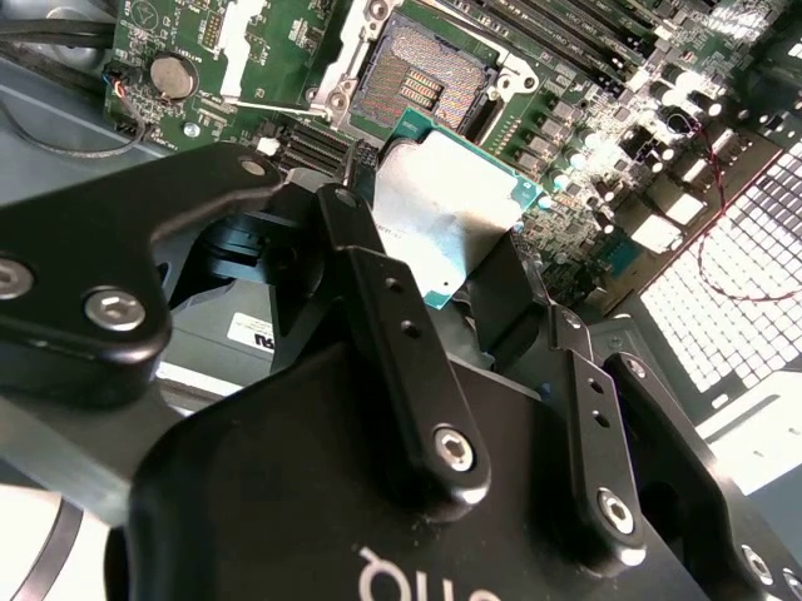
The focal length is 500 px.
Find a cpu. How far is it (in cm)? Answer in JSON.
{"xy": [451, 207], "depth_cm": 15.3}
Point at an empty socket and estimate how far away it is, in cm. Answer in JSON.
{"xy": [420, 75], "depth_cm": 25.0}
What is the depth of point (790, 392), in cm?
19.7
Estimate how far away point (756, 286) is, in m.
0.228
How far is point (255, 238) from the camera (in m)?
0.108
